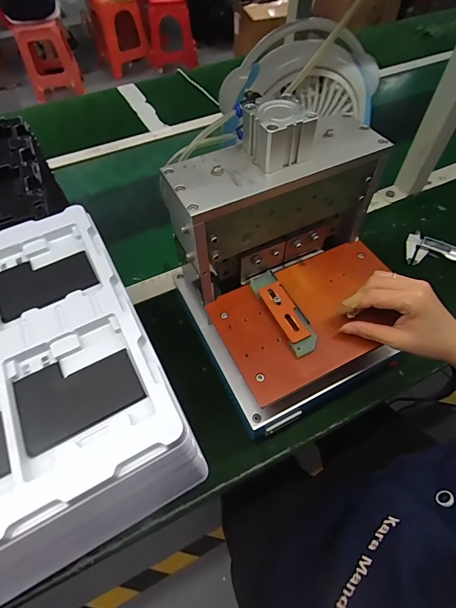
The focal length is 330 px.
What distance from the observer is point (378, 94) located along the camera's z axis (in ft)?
3.405

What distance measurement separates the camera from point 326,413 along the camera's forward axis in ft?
1.412

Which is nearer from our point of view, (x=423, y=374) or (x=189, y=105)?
(x=423, y=374)

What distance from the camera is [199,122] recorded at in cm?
83.1

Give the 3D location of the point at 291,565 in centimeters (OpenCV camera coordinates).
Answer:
(8.4, 34.6, 44.3)

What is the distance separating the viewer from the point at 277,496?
519 mm

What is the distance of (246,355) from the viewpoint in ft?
1.202

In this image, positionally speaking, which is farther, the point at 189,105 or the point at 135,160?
the point at 189,105

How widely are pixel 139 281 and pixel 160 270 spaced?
0.041 metres

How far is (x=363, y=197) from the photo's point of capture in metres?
0.390

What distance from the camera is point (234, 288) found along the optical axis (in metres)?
0.410

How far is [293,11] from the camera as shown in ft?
2.613

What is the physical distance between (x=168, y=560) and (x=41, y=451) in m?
0.920

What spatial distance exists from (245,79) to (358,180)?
0.858ft

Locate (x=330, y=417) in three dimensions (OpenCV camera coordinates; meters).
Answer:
(0.132, 0.146, 0.429)

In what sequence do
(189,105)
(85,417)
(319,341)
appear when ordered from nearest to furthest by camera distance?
1. (85,417)
2. (319,341)
3. (189,105)

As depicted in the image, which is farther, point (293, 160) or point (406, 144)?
point (406, 144)

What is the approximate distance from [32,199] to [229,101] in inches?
12.64

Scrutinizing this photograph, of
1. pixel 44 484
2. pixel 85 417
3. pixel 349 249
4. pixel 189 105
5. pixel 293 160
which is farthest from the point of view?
pixel 189 105

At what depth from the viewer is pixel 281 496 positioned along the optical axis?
20.29 inches

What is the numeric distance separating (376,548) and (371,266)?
306 mm

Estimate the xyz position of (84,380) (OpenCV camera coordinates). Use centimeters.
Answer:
(-11.5, 6.1, 26.7)

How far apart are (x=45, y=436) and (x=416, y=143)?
2.688ft
